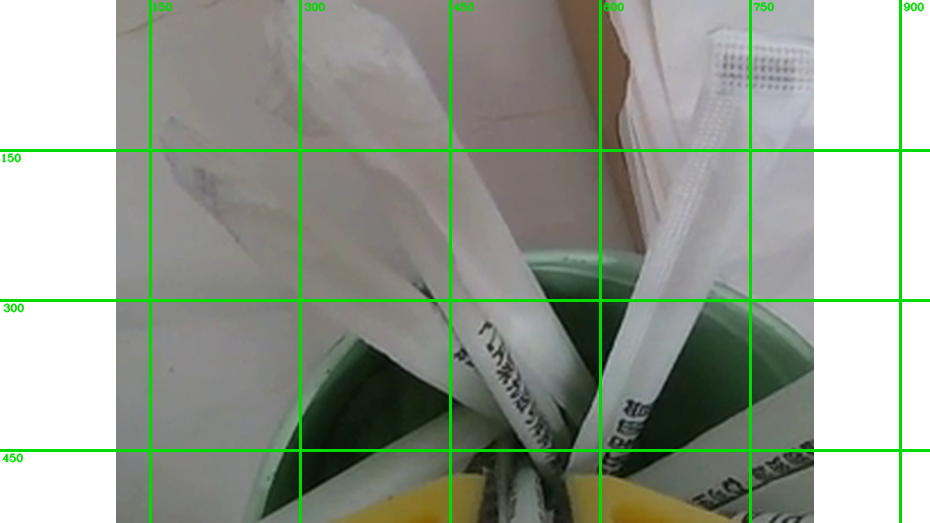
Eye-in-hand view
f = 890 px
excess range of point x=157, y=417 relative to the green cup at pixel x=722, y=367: 0.119 m
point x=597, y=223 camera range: 0.306 m
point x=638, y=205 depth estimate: 0.270 m
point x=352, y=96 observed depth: 0.087 m
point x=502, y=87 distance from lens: 0.312 m
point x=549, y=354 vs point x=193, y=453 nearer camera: point x=549, y=354
